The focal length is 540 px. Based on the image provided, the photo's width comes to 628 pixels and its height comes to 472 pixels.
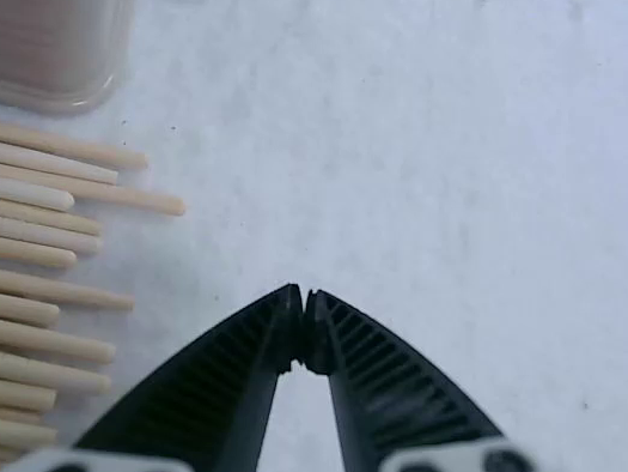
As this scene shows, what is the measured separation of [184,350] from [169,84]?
108 mm

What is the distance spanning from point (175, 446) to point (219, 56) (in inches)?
5.76

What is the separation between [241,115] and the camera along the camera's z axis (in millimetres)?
189

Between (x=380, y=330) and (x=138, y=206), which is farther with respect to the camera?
(x=138, y=206)

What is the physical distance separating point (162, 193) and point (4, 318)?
0.054 m

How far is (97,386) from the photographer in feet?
0.491

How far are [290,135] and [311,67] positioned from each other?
3.2 centimetres

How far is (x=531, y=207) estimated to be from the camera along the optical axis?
22.1cm

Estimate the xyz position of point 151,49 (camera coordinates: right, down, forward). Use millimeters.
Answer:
(-55, -63, 186)

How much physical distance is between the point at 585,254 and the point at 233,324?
169mm

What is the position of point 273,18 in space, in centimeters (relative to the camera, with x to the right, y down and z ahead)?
(-1.6, -8.3, 20.7)

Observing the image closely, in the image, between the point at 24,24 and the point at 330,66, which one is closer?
the point at 24,24

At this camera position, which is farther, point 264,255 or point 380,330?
point 264,255

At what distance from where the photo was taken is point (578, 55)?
262 millimetres

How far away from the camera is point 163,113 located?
18.0 cm

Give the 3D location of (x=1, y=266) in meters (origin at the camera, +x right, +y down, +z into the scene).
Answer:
(-0.085, 0.008, 0.152)

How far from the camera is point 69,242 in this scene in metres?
0.157

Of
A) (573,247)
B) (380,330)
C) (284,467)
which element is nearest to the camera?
(380,330)

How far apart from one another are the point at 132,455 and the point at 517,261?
0.551 ft

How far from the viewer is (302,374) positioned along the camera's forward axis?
0.169 m

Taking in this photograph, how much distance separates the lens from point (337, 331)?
0.115 meters

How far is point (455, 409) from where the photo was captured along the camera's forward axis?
9.1 centimetres

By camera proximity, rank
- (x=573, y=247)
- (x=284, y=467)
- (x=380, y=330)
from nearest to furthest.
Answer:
1. (x=380, y=330)
2. (x=284, y=467)
3. (x=573, y=247)
